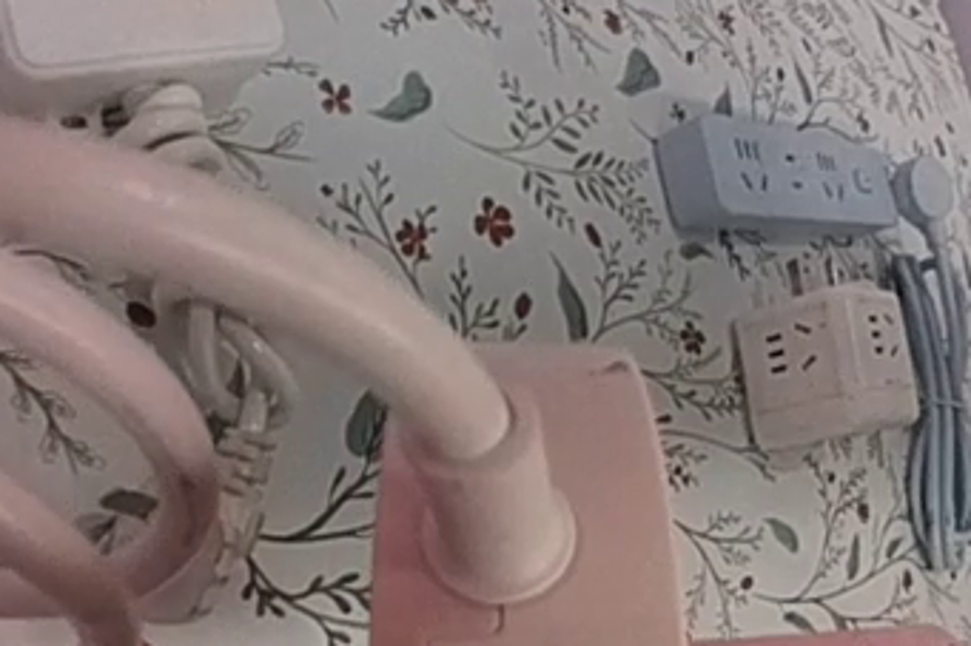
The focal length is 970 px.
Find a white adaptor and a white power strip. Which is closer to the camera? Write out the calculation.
White adaptor: pixel (827, 357), depth: about 36.2 cm
White power strip: pixel (72, 21), depth: about 20.4 cm
Compare the depths: 20.4 < 36.2
Closer: white power strip
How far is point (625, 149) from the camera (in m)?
0.38
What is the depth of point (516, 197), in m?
0.33
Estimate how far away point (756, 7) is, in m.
0.50
